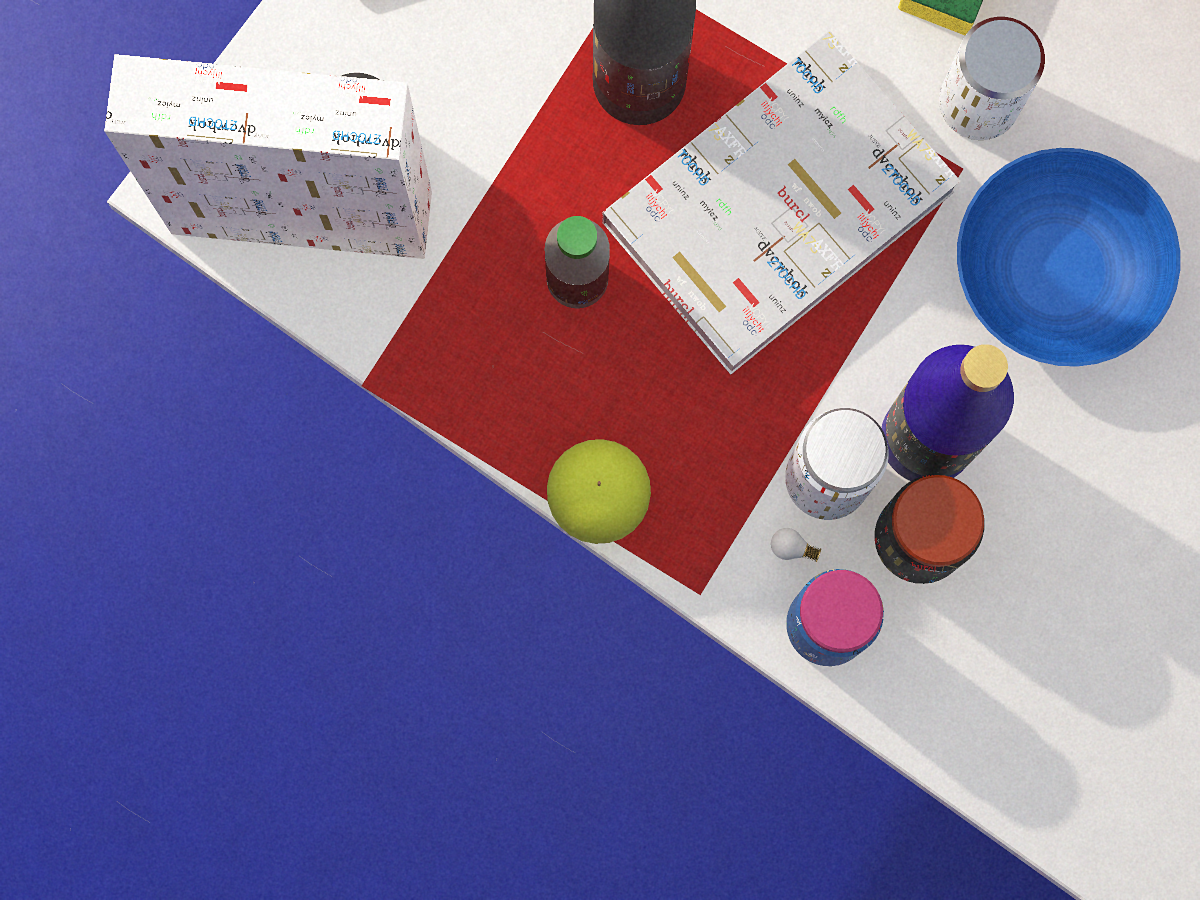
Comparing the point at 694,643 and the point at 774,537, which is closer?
the point at 774,537

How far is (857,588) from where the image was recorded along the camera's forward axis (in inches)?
76.24

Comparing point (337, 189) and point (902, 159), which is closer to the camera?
point (337, 189)

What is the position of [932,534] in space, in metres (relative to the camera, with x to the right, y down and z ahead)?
(0.248, 0.063, 1.949)

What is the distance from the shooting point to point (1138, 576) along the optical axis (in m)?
2.06

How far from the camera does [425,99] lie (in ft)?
6.94

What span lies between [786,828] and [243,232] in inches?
42.13

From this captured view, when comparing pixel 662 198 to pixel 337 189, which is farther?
pixel 662 198

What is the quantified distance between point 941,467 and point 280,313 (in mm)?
539

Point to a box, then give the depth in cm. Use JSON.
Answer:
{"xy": [273, 155], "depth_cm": 182.0}

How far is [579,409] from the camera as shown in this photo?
2.07 meters

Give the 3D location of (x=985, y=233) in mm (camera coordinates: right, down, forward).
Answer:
(307, -172, 2080)

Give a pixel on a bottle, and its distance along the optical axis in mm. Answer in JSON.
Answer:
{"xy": [949, 411], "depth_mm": 1851}

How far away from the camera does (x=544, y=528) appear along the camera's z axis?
287.0 centimetres

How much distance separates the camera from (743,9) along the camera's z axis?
2.13m

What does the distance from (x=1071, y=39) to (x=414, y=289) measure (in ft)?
1.88

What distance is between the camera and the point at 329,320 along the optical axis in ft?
6.84

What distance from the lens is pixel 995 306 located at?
2.07m

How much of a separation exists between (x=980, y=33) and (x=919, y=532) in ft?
1.27
